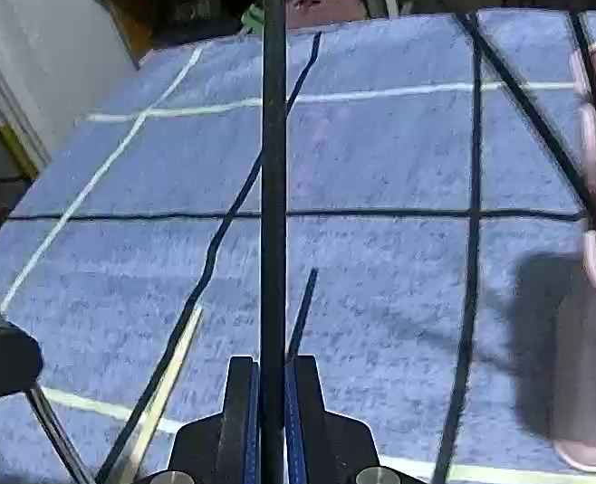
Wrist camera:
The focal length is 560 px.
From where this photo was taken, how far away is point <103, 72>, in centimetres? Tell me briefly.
Seen from the camera, point <103, 72> lies at a depth of 139.0cm.
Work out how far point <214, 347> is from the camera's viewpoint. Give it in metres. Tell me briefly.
Measured from the camera, point <214, 347> is 0.303m away.
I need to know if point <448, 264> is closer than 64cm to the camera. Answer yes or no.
Yes
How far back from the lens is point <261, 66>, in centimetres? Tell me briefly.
The distance from the camera to point <261, 66> is 54.6cm.
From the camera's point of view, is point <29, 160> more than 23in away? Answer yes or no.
Yes
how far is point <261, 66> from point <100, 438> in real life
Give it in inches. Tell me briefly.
The 3D distance between point <100, 438> and point <261, 66> comes to 15.7in.
